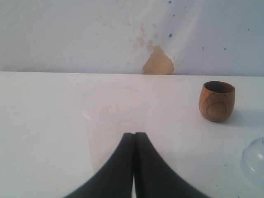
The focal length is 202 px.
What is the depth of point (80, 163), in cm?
36.2
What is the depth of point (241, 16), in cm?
68.5
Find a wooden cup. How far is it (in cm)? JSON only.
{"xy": [217, 101], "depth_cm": 43.8}
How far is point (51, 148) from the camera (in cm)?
39.8
